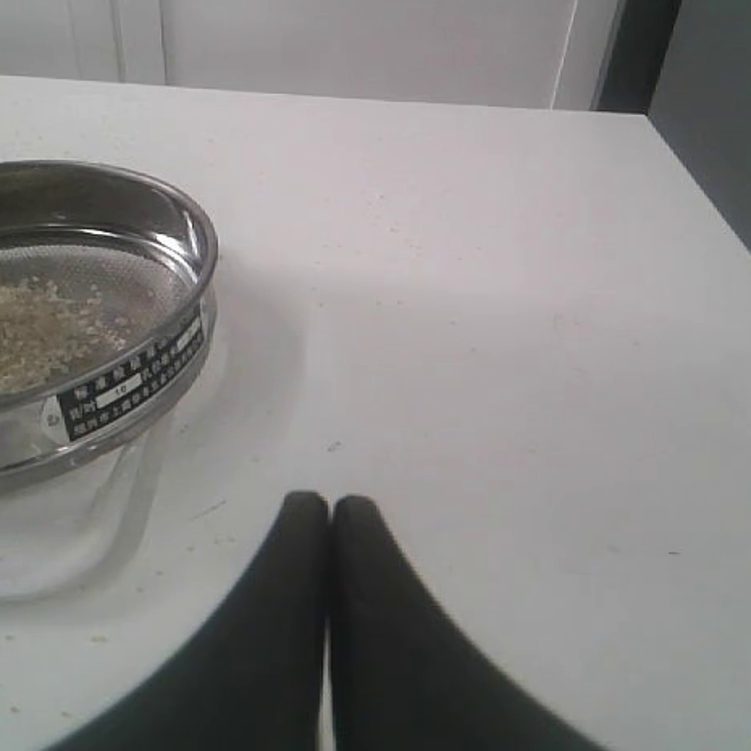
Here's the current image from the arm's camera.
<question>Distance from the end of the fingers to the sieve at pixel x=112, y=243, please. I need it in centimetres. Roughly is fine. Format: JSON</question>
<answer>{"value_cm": 36}</answer>
